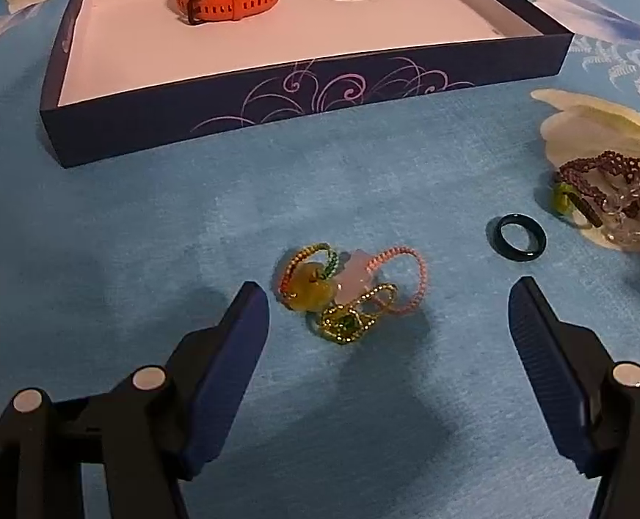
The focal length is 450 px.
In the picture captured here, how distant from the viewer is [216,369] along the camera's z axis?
89 mm

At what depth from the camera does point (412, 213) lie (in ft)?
0.581

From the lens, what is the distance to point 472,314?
15.2 centimetres

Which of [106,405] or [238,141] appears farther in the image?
[238,141]

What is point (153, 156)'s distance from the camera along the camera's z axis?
0.616ft

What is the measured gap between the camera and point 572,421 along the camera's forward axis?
7.0 centimetres

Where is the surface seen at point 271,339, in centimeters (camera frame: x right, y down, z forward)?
(-1.6, 2.6, 14.5)

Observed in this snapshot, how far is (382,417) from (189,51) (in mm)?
218

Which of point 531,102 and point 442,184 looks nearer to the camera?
point 442,184

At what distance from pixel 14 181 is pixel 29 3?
0.877ft

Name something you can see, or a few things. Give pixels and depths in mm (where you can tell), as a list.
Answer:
- dark ring [520,239]
- flowered blue cloth [16,248]: 155 mm
- dark blue box [310,97]: 199 mm

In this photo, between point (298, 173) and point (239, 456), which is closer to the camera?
point (239, 456)

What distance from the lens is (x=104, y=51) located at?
0.233 m

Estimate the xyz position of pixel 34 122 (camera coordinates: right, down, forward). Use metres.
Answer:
(-0.154, -0.062, 0.196)

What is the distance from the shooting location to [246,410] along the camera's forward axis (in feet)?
0.428

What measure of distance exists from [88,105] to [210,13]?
0.130 metres

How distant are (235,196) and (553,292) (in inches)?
5.11

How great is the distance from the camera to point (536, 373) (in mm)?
93
